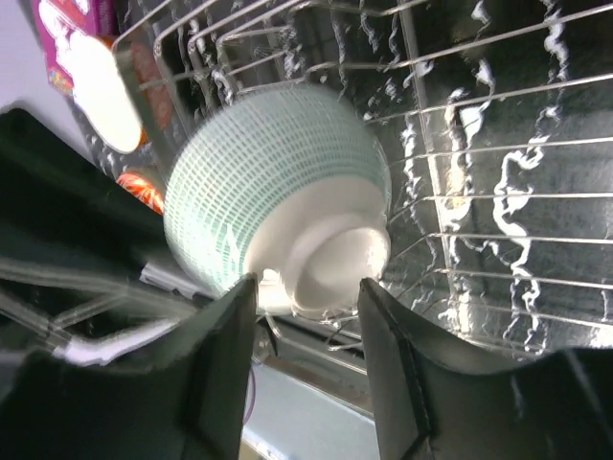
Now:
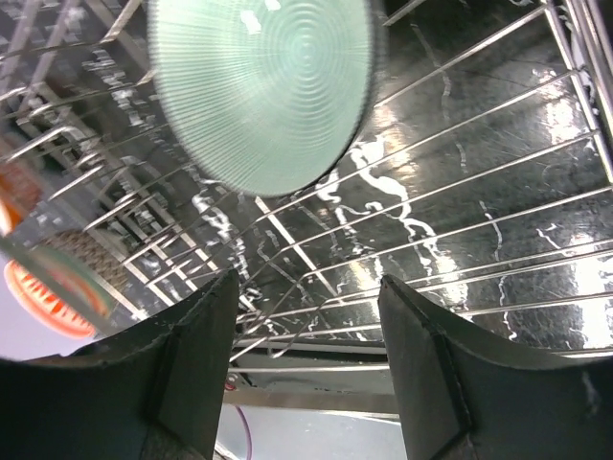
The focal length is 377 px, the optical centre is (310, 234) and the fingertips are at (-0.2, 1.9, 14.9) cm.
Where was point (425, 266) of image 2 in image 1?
[513, 316]
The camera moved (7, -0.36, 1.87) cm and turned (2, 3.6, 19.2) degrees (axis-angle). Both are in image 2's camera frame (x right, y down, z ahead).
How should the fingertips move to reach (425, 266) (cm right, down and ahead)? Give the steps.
Match in image 1: (513, 316)
Lens distortion: small
Without the rotation = (513, 316) rotated by (-2, -3.6, -19.2) degrees = (502, 261)
Parallax in x = 502 − 425 = 77 px
Pixels from centre = 502 − 310 = 192 px
Depth = (focal length × move right − pixels from centre × move ahead) ÷ parallax = (377 × 7 − 192 × 1.87) ÷ 77 = (2639 − 359.04) ÷ 77 = 2279.96 ÷ 77 = 29.6 cm
Right of the camera = (x − centre x) × depth ÷ focal length = (425 − 310) × 29.6 ÷ 377 = 9.0 cm
Down from the camera = (y − centre y) × depth ÷ focal length = (266 − 234) × 29.6 ÷ 377 = 2.5 cm
From the fingertips = (right, down, depth) − fingertips = (9.0, 2.5, 29.6) − (-0.2, 1.9, 14.9) = (9.2, 0.6, 14.7) cm
Between the fingers? no
